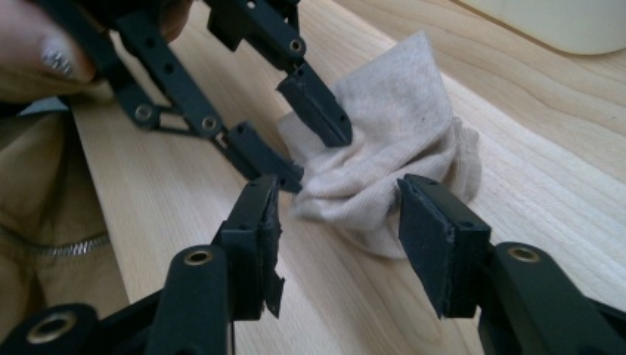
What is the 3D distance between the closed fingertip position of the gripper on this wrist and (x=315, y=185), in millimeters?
27

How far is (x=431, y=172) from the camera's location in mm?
106

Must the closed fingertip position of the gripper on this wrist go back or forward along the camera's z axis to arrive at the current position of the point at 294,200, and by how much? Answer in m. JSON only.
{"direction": "forward", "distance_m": 0.034}

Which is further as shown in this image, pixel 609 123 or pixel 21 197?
pixel 21 197

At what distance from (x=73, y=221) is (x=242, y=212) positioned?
0.612 ft

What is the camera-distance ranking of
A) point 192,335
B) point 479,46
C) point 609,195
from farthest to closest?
point 479,46
point 609,195
point 192,335

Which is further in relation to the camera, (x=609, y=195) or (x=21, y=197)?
(x=21, y=197)

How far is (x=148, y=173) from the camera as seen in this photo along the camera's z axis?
0.675ft

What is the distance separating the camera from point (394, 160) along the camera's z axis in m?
0.111

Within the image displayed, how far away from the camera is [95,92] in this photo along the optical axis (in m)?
0.261

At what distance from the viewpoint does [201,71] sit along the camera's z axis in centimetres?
23.4

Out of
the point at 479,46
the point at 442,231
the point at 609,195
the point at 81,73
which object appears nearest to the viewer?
the point at 442,231

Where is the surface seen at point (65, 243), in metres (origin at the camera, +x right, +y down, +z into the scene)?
(-0.151, 0.040, 0.194)

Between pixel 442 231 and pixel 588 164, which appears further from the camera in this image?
pixel 588 164

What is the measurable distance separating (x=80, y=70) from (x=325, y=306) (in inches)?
5.14

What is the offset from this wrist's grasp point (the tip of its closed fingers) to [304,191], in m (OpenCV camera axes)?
(-0.012, 0.000, 0.028)

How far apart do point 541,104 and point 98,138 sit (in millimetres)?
280

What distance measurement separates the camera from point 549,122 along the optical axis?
0.148 metres

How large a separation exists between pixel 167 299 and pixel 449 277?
0.057 meters

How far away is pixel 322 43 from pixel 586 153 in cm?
15.4

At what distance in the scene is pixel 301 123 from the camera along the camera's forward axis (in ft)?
0.523

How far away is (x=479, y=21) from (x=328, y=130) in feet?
0.386

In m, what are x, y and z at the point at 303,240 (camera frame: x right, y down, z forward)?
(-0.004, 0.031, 0.157)

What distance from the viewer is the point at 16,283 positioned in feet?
0.556

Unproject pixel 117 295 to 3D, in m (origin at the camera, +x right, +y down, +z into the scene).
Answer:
(-0.107, 0.064, 0.174)

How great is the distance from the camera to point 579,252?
0.124 meters

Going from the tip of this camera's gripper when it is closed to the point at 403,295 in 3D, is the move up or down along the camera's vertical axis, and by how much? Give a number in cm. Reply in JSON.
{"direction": "down", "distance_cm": 4.3}
